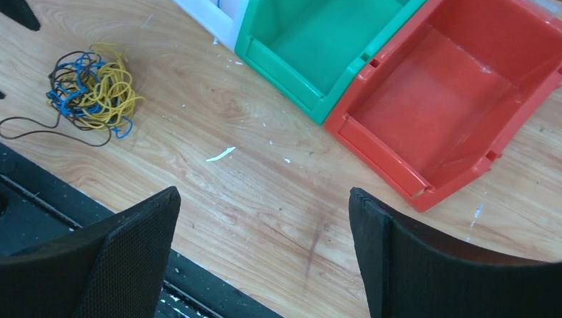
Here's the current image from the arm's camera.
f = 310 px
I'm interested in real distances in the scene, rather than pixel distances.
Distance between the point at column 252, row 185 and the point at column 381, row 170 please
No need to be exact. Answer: 13 centimeters
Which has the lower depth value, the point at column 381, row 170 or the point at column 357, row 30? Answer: the point at column 381, row 170
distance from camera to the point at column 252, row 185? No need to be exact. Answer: 32 centimeters
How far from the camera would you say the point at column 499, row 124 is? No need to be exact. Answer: 25 centimeters
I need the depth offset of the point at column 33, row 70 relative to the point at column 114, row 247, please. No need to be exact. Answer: 29 centimeters
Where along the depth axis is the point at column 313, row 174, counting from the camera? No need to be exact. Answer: 32 centimeters
